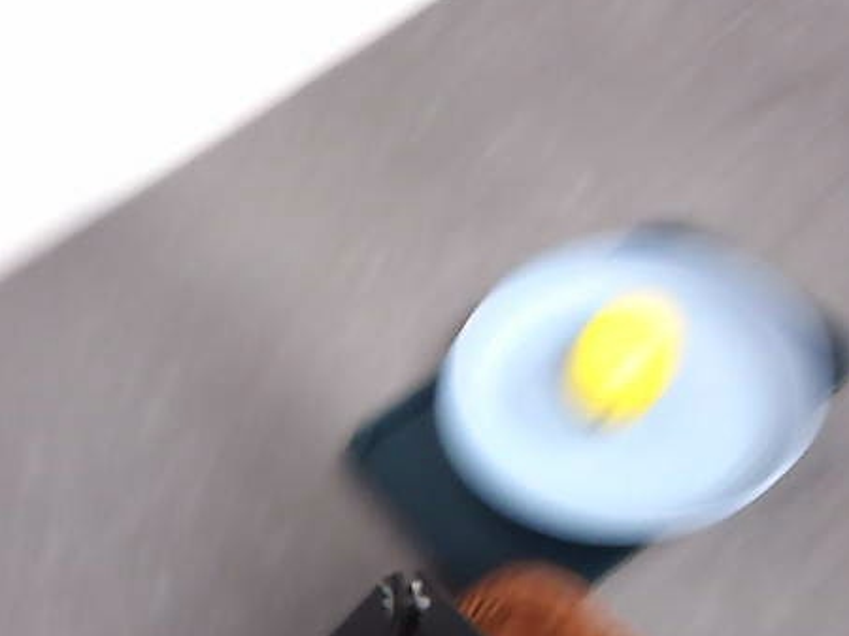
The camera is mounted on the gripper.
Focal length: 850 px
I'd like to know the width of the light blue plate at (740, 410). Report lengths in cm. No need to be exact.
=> I'd put it at 23 centimeters.
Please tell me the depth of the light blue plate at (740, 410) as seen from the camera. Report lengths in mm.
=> It's 483 millimeters away.
